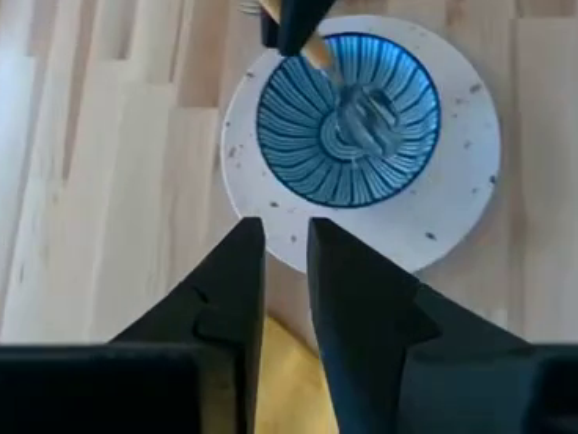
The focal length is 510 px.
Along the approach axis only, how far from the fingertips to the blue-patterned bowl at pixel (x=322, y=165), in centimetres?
Approx. 25.3cm.
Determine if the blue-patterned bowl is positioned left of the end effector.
no
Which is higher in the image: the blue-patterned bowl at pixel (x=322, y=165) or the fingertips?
The blue-patterned bowl at pixel (x=322, y=165).
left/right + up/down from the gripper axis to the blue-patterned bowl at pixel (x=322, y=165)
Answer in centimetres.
Right: 4.4cm, down: 7.9cm.
